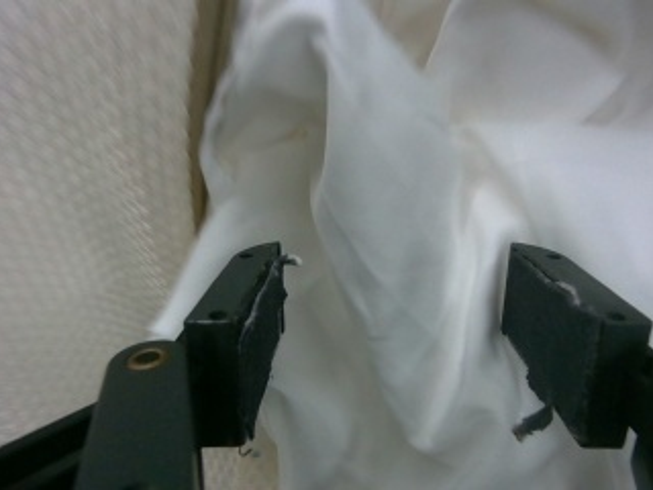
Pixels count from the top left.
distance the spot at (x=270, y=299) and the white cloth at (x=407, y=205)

39 mm

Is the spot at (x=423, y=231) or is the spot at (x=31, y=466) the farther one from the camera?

the spot at (x=423, y=231)

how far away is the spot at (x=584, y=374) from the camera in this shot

72 mm

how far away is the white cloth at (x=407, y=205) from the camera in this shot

105 mm

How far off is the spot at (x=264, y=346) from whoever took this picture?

89 mm

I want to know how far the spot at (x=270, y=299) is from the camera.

93 mm

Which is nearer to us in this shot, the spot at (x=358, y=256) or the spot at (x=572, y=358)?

the spot at (x=572, y=358)

